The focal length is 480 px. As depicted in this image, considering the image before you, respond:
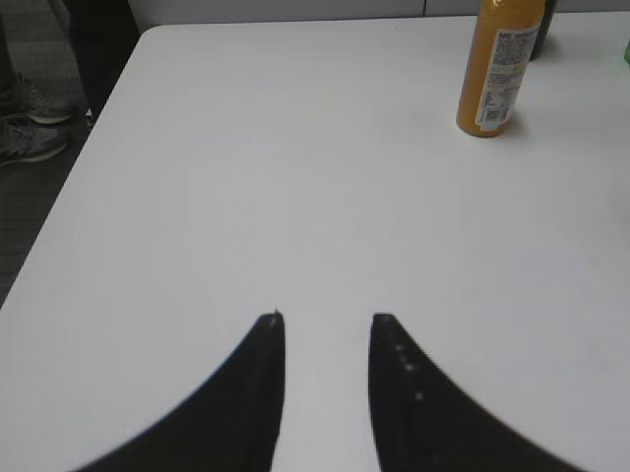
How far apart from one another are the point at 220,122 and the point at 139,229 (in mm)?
172

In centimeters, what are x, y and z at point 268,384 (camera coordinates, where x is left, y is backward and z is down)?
(0.9, -9.2, 3.1)

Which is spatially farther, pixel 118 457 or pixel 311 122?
pixel 311 122

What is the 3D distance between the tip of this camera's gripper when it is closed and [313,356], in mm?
259

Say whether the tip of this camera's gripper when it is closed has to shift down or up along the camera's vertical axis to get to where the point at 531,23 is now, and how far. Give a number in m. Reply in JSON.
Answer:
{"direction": "up", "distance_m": 0.200}

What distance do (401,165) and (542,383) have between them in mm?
241

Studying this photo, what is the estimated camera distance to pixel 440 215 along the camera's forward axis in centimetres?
44.8

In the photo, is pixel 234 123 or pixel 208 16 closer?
pixel 234 123

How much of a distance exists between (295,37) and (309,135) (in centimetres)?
21.5

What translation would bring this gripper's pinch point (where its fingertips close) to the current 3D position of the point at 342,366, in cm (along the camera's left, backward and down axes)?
(-1.6, -24.3, 7.5)

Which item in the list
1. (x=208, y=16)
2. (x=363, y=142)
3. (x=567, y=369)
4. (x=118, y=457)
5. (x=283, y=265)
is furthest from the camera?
(x=208, y=16)

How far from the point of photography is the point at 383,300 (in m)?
0.395

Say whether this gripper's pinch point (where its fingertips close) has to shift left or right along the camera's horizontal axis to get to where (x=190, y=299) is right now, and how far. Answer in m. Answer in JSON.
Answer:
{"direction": "left", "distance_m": 0.111}

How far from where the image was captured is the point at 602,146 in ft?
1.598

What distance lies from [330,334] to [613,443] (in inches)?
7.88

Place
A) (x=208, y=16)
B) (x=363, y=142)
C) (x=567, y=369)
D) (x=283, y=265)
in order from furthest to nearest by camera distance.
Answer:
(x=208, y=16) > (x=363, y=142) > (x=283, y=265) > (x=567, y=369)

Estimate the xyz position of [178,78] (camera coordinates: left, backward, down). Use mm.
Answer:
(184, -642, -191)

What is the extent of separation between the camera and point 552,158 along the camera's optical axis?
0.482 m

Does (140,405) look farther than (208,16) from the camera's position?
No

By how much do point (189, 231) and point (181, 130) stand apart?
16.1 cm

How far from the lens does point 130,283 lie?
0.429 metres

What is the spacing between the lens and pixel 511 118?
52.8 cm

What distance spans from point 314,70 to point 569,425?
480 mm

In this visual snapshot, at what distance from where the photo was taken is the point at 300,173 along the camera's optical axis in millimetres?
502

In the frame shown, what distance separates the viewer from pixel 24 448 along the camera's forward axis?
34.4 cm

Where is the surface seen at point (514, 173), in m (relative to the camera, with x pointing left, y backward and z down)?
(-0.192, -0.474, -0.048)

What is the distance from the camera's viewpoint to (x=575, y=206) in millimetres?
440
